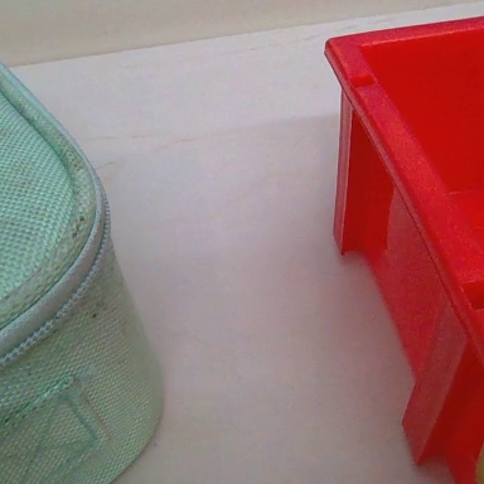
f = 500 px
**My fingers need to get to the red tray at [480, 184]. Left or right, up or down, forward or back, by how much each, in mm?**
Right: 116 millimeters, up: 10 millimeters and forward: 152 millimeters

